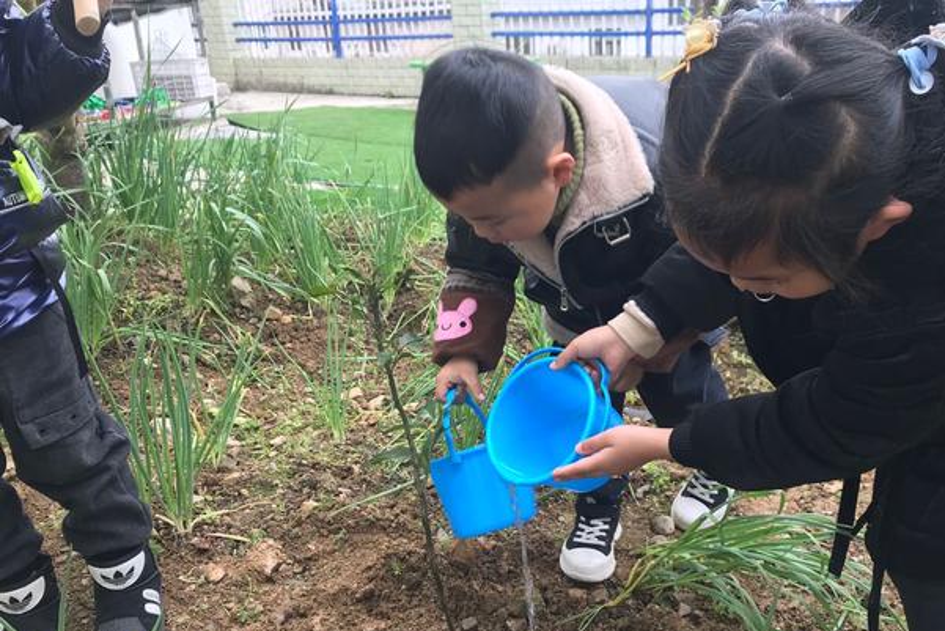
Give me the width of the boy with short hair at [562, 236], please. Answer in m. No need to be exact.
0.3 m.
Does the white sneaker at [592, 543] fit in 0.037 m of space side to side? Answer yes or no.
No.
Given the white sneaker at [592, 543] and the plant stem at [420, 488], return the one farther from the camera.
The white sneaker.
